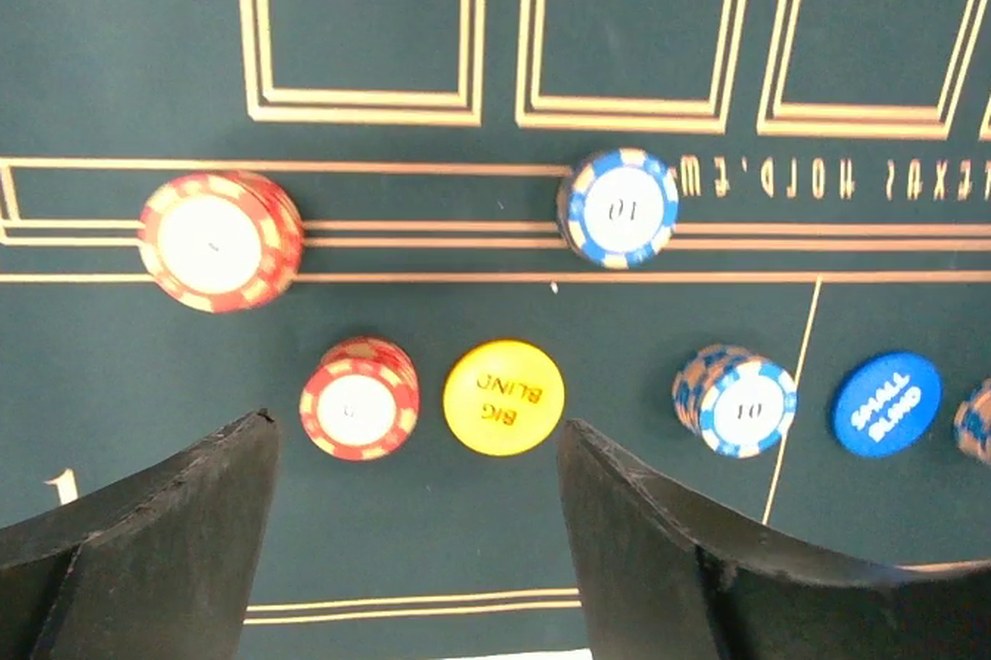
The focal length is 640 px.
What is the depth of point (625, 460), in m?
0.11
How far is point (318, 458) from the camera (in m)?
0.26
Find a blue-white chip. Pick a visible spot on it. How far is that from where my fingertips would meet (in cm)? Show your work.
Where the fingertips would meet: at (414, 429), depth ≈ 14.9 cm
Blue-white chip: at (884, 411), depth ≈ 27.8 cm
Forward = object depth − fingertip depth = 27.8 − 14.9 = 12.9 cm
Right of the fingertips ≈ 20.3 cm
Down from the fingertips ≈ 0.7 cm
Distance = √(forward² + right² + down²) = √(12.9² + 20.3² + 0.7²) = 24.1 cm
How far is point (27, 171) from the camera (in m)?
0.21
